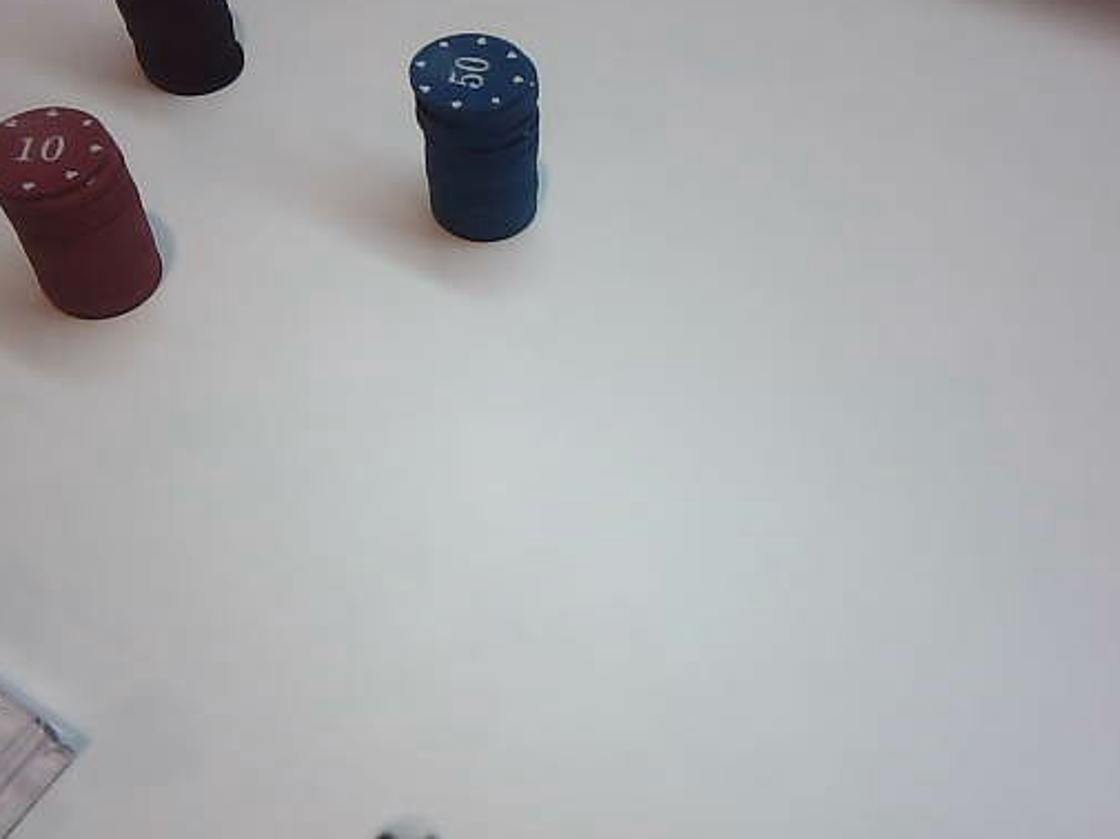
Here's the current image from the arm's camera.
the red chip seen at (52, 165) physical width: 3.7 centimetres
